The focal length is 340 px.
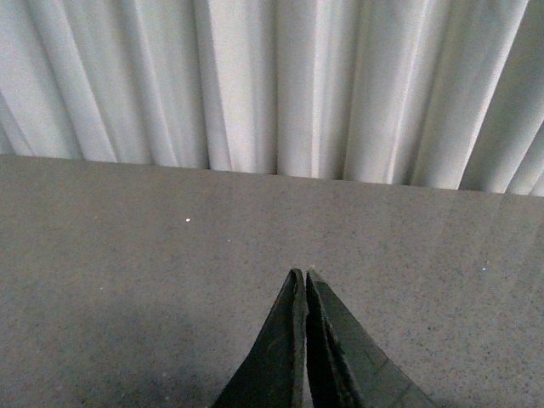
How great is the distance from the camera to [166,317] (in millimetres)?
383

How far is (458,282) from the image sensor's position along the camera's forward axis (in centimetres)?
43.5

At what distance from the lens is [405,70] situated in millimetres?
522

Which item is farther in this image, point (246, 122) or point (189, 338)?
point (246, 122)

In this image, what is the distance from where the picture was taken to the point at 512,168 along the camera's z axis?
0.587 meters

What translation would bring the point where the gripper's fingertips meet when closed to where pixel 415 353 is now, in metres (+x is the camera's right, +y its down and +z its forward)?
(0.139, 0.127, 0.245)

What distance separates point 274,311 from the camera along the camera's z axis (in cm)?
7.8

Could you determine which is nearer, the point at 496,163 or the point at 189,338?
the point at 189,338

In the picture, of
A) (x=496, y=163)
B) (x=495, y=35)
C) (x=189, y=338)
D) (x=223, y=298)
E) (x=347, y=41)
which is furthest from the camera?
(x=496, y=163)

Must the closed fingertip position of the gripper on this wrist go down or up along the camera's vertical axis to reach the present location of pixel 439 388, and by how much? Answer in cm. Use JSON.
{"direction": "down", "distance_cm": 14.7}

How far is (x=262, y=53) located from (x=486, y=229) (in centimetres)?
46.3

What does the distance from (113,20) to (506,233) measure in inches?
28.10

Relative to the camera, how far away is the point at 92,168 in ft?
2.302

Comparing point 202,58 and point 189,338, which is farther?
point 202,58

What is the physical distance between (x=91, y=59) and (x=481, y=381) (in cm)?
71.4

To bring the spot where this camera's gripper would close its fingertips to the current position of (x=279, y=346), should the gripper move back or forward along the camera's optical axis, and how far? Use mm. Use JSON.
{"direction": "back", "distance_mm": 34}

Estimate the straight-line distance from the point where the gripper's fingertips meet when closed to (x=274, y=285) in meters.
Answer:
0.335

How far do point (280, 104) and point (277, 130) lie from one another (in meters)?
0.057

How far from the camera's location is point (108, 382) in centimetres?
31.8

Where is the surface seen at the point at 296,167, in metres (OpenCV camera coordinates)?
(0.047, -0.081, 0.656)

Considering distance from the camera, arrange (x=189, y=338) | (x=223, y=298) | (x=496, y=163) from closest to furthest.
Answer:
(x=189, y=338)
(x=223, y=298)
(x=496, y=163)

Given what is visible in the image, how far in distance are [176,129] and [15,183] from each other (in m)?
0.323

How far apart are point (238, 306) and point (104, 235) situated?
253 mm

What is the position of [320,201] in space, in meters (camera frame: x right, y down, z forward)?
(0.087, -0.014, 0.607)

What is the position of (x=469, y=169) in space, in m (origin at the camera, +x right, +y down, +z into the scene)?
(0.375, -0.075, 0.639)

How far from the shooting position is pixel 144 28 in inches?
20.55

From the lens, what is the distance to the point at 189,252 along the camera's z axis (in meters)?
0.482
